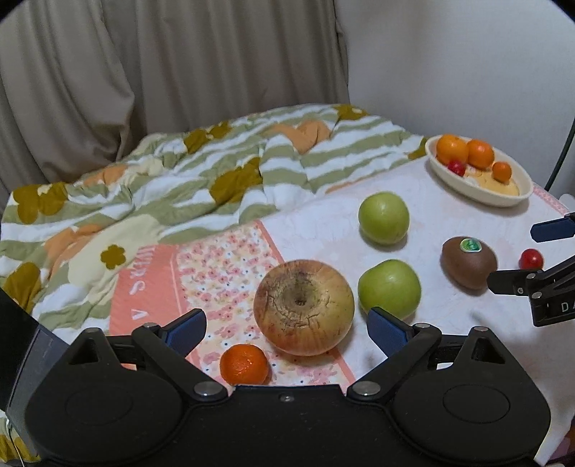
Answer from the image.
**Give the depth of the big yellowish-red apple at x=304, y=306 relative to the camera. Answer in inches. Format: JSON**
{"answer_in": 6.8}

**I want to know how far the spot at pixel x=162, y=38 is from the camera. Answer in inches. Format: JSON**
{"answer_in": 32.9}

**So how far away from us is the small mandarin at x=244, y=363 in this picture, in inches? Format: JSON**
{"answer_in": 6.9}

**Depth estimate for the rumpled green-striped floral quilt at x=179, y=179, please. Answer in inches. Format: JSON**
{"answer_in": 29.5}

